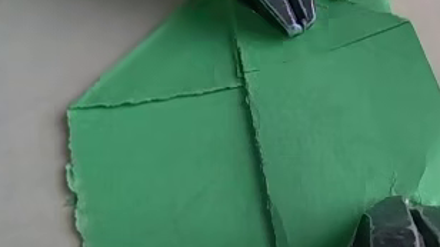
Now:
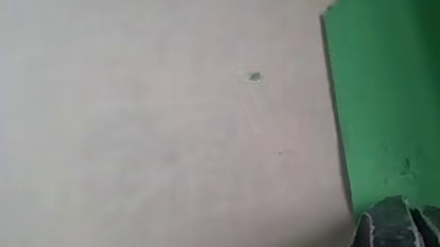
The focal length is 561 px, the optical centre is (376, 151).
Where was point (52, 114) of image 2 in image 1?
out of view
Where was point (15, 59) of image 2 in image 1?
out of view
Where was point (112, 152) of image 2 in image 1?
out of view
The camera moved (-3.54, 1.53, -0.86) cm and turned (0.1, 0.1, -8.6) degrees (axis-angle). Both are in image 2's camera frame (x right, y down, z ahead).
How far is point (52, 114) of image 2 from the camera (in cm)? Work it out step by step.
Match in image 1: out of view, so can't triangulate
Depth ~ 11.6 cm
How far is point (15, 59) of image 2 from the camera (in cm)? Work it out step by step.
Match in image 1: out of view, so can't triangulate
Depth ~ 12.1 cm
